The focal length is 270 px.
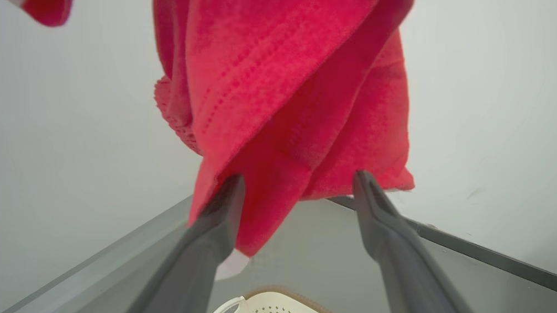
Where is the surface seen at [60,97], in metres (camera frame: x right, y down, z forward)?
(-0.464, -0.124, 0.603)

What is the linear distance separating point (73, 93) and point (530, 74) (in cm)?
91.5

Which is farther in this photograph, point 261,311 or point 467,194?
point 467,194

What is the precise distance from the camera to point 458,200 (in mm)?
655

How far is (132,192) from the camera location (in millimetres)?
766

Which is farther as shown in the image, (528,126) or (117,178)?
(117,178)

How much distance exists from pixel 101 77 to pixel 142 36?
0.137m

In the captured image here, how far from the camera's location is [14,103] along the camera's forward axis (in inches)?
21.70

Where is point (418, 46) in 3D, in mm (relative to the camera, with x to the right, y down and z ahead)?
(304, -239, 620)

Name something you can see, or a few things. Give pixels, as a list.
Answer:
- hanging cloth (284, 84)

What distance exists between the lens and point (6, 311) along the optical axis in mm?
546

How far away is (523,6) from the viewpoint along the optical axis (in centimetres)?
48.1

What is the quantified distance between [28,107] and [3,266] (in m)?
0.340

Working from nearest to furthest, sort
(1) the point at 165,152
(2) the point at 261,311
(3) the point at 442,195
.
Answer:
(2) the point at 261,311, (3) the point at 442,195, (1) the point at 165,152

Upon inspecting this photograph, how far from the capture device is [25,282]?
60.0cm

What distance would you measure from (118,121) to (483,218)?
92.3 centimetres

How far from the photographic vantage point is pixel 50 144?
1.996 feet

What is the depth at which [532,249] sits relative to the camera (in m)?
0.570
